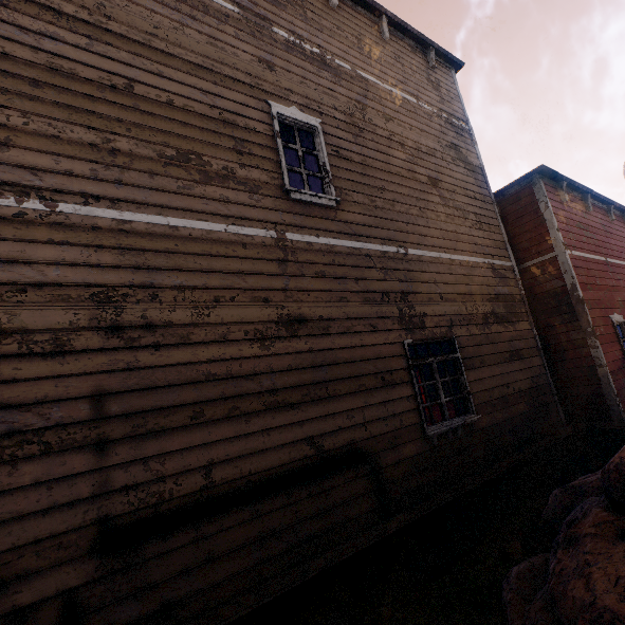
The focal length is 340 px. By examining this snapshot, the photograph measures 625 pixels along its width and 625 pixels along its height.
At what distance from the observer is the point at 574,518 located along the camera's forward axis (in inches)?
136

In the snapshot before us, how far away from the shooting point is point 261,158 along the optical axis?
16.6 ft

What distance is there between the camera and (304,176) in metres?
5.49

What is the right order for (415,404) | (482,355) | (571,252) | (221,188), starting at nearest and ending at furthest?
1. (221,188)
2. (415,404)
3. (482,355)
4. (571,252)

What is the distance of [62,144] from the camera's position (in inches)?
142

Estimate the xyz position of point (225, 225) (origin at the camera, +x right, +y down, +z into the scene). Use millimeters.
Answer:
(-1109, -1102, 4366)

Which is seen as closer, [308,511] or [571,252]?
[308,511]

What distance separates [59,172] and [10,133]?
52 cm

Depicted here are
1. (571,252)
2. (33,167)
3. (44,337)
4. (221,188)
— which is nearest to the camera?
(44,337)

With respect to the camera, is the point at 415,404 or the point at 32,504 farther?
the point at 415,404

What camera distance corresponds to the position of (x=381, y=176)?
21.5 ft

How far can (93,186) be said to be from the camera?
3.65 meters

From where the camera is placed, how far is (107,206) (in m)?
3.67

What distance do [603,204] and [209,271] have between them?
44.0 ft

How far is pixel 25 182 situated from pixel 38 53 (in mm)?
1622

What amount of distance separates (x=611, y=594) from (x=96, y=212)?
5527 millimetres

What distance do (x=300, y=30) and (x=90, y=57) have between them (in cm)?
411

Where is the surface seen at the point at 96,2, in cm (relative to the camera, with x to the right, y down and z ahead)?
(-267, -383, 431)

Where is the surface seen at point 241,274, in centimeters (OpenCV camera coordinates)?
(-90, -48, 431)

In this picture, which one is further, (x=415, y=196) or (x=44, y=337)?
(x=415, y=196)

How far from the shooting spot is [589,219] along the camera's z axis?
10028mm

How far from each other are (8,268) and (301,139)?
7190mm

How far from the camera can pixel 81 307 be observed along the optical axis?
3.25 m
